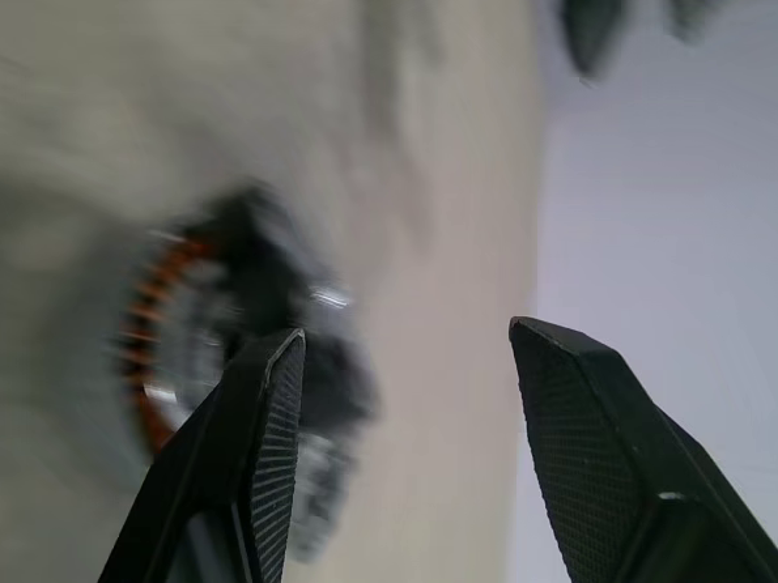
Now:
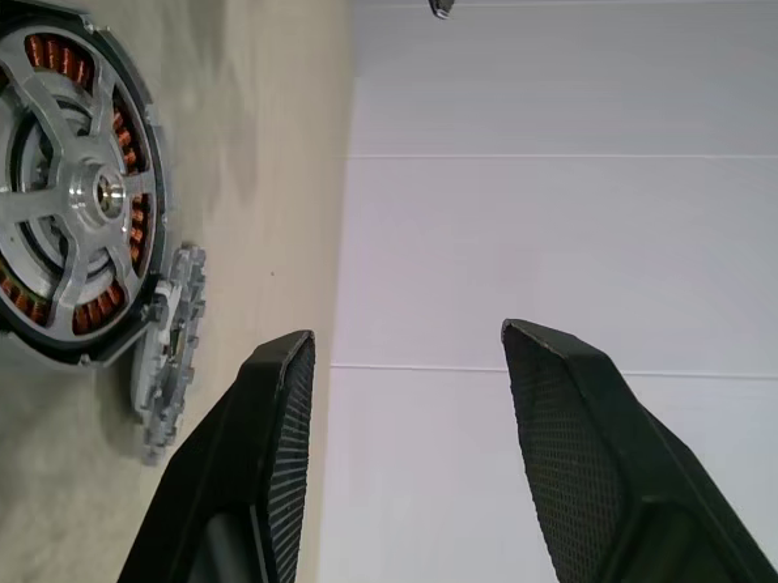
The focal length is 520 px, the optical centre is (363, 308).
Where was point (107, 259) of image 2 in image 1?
hidden
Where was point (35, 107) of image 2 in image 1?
moved
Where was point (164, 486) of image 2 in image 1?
on the gripper
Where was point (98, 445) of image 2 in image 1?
hidden
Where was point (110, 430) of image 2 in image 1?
hidden
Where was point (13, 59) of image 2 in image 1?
moved
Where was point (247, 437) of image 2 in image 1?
on the gripper
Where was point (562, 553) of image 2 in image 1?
on the gripper
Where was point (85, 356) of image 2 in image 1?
hidden
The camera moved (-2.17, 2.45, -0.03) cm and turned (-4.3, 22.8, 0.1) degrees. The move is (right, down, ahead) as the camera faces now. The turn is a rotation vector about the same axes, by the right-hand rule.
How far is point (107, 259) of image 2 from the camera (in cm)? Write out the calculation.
Same point in image 1: hidden, so can't triangulate
Depth ≈ 14.6 cm
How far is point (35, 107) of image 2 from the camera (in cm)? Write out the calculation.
Same point in image 1: it moved, so can't triangulate
Depth ≈ 11.5 cm
